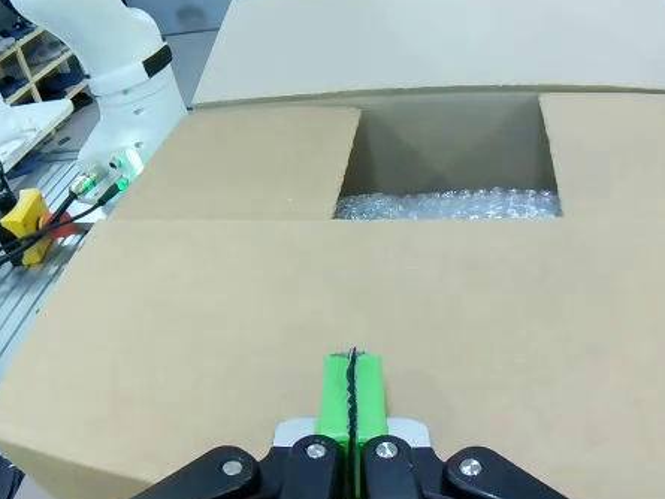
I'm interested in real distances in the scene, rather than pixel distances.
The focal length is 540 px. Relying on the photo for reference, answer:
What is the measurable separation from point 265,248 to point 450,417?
0.10 m

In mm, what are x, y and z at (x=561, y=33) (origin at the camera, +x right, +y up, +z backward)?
(148, 138, -308)

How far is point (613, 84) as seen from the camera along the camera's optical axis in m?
0.28

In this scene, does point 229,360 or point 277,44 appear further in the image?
point 277,44

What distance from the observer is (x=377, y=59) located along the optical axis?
33.0cm

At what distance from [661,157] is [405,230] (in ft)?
0.46

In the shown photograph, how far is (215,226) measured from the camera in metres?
0.23

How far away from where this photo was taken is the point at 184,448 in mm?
149

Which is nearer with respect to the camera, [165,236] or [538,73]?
[165,236]

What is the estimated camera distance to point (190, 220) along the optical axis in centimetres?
23.5

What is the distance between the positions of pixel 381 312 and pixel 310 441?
0.243 feet

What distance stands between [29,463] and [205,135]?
21.7 centimetres

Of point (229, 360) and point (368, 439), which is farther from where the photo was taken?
point (229, 360)

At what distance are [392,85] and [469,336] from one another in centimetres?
19.7

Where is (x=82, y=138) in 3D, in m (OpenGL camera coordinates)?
(-1.374, 0.608, -2.722)

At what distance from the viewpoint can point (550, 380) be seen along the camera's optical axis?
15.3 cm

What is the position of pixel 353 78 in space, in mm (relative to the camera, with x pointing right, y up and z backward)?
(13, 106, -326)

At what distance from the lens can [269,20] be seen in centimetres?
37.4

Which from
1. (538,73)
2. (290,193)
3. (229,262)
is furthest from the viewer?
(538,73)

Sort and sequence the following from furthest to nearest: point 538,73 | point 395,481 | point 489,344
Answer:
point 538,73, point 489,344, point 395,481

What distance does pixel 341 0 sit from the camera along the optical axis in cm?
36.8

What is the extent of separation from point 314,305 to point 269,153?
133mm

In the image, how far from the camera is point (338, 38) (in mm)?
348
